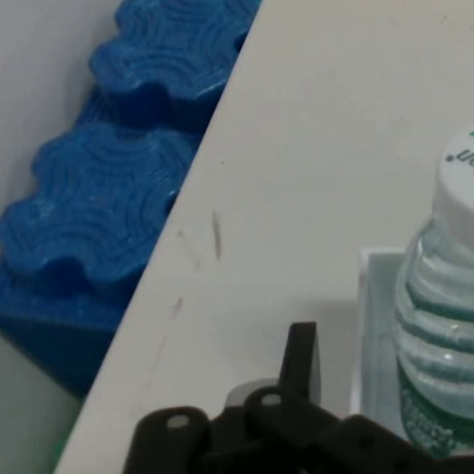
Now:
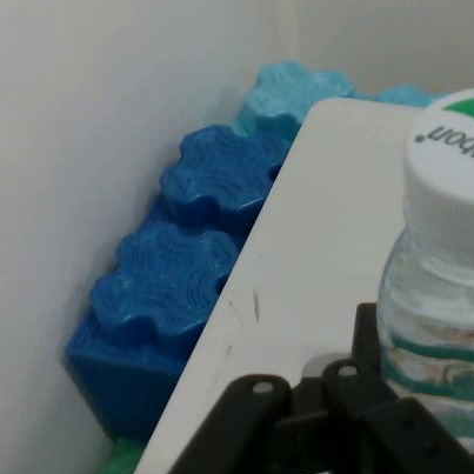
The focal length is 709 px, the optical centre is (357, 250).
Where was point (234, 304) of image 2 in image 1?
[186, 235]
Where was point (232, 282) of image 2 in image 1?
[181, 206]
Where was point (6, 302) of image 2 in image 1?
out of view
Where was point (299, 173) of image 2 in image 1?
[274, 41]
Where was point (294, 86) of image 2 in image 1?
out of view
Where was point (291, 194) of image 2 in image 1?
[263, 72]
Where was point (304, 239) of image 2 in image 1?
[282, 135]
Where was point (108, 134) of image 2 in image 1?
out of view
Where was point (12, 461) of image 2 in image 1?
out of view
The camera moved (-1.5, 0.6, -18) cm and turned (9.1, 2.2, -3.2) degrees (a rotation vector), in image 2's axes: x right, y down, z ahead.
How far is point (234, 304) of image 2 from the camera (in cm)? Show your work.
In image 1: (186, 235)
Lens distortion: small
Without the rotation = (186, 235) rotated by (-9.1, -2.2, 3.2) degrees = (153, 338)
Disparity in x = 153 − 234 = -81 px
Pixels from centre = 153 − 357 = -204 px
Depth = (focal length × move right − pixels from centre × move ahead) ÷ disparity = (709 × (-1.5) − (-204) × (-18)) ÷ (-81) = (-1063.5 − 3672) ÷ (-81) = -4735.5 ÷ (-81) = 58.5 cm
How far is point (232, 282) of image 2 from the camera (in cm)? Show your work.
In image 1: (181, 206)
Lens distortion: small
Without the rotation = (181, 206) rotated by (-9.1, -2.2, 3.2) degrees = (151, 308)
Disparity in x = 151 − 232 = -81 px
Pixels from centre = 151 − 357 = -206 px
Depth = (focal length × move right − pixels from centre × move ahead) ÷ disparity = (709 × (-1.5) − (-206) × (-18)) ÷ (-81) = (-1063.5 − 3708) ÷ (-81) = -4771.5 ÷ (-81) = 58.9 cm
